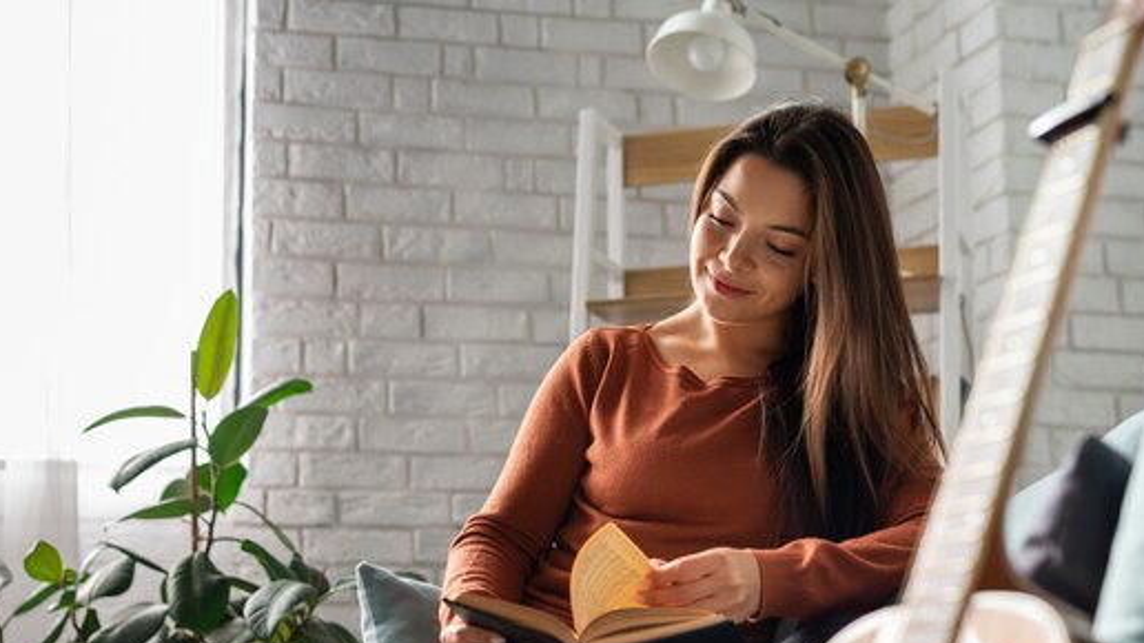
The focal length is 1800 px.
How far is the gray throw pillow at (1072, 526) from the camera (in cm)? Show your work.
Edge pixels: (1094, 435), (1053, 597)
Actual span: about 10.6 cm
Span in pixels = sqrt((1094 - 1053)^2 + (597 - 435)^2) = 167 px
Depth = focal length * actual span / span in pixels = 1800 * 10.6 / 167 = 114.3 cm
